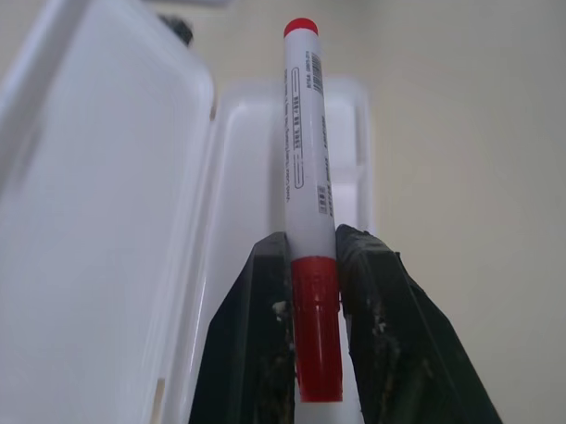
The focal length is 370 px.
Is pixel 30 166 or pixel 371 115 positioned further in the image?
pixel 371 115

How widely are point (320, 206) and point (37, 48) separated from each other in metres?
0.112

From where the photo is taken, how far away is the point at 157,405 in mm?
154

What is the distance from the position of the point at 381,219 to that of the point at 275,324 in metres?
0.133

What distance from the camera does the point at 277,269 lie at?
75 mm

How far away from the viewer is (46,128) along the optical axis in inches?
4.95

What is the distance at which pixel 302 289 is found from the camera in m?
0.089

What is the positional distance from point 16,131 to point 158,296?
0.084 meters

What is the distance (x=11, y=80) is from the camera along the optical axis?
11.6 cm

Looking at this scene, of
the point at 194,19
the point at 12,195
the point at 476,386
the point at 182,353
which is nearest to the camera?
the point at 476,386

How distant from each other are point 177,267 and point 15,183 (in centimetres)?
7.6

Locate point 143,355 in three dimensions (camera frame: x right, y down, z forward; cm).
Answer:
(-5.8, 6.0, 15.1)

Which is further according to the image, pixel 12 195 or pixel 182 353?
pixel 182 353

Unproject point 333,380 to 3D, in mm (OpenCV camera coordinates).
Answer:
(12, 39, 85)

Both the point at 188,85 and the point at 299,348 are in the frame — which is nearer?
the point at 299,348

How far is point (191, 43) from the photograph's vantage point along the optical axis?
0.831 feet

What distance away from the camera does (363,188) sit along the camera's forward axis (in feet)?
0.632

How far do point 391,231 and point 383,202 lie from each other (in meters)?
0.016

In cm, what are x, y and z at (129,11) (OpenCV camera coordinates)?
(-7.1, -9.3, 16.8)

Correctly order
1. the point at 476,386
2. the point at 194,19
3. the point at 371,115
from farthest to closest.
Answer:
1. the point at 194,19
2. the point at 371,115
3. the point at 476,386

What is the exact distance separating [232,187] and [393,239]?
3.52 inches

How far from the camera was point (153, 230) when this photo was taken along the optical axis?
0.537ft

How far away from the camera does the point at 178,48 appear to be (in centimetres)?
19.4
